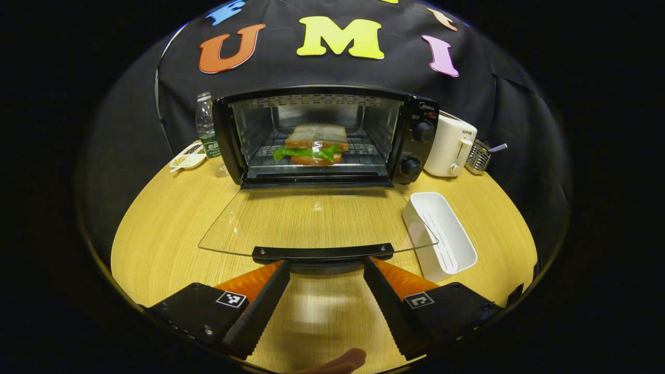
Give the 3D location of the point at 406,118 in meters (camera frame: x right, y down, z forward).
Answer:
(0.105, -0.112, 0.192)

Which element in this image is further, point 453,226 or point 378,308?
point 453,226

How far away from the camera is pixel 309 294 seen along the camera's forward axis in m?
0.156

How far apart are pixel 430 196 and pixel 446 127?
6.30 inches

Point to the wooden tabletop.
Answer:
(166, 223)

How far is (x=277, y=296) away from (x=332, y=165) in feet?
0.740

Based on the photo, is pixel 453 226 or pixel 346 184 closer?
pixel 453 226

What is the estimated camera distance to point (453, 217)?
190 millimetres

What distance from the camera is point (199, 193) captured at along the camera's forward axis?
271 mm

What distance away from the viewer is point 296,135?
0.265 metres

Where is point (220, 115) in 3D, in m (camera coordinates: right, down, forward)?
(-0.150, -0.117, 0.168)

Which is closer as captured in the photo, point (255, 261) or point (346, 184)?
point (255, 261)

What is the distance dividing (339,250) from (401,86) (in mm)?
683

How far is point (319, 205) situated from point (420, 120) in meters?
0.212

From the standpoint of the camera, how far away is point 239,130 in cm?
21.2

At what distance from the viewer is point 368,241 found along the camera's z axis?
8.38 inches

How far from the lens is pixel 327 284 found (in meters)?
0.167

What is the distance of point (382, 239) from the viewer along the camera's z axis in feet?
0.707
